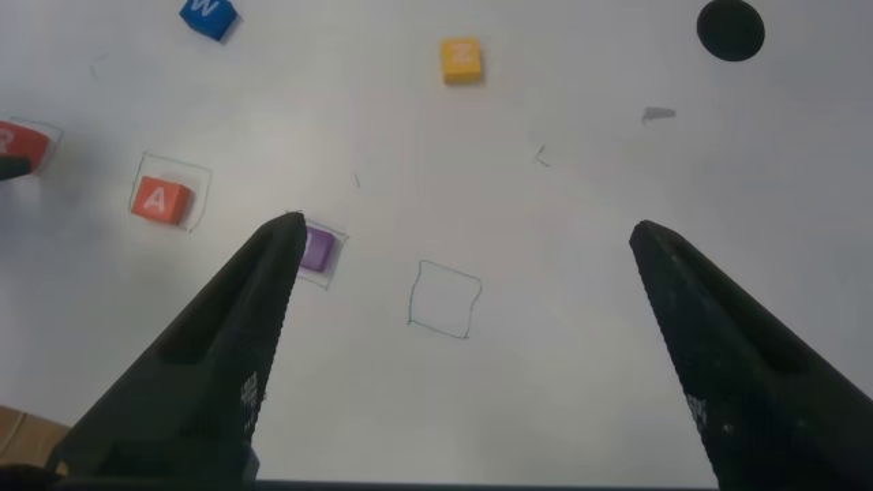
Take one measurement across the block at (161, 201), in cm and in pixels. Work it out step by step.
Real span: about 2.9 cm
Edge pixels: (155, 219), (168, 182)
Apparent span = sqrt((168 - 155)^2 + (219 - 182)^2) = 39 px
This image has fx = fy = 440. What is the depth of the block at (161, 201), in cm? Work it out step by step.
Depth = focal length * real span / apparent span = 440 * 2.9 / 39 = 32.7 cm
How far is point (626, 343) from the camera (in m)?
0.339
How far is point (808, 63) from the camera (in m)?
0.375
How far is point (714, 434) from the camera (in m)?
0.088
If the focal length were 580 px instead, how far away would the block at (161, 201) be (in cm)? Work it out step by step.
Depth = focal length * real span / apparent span = 580 * 2.9 / 39 = 43.1 cm
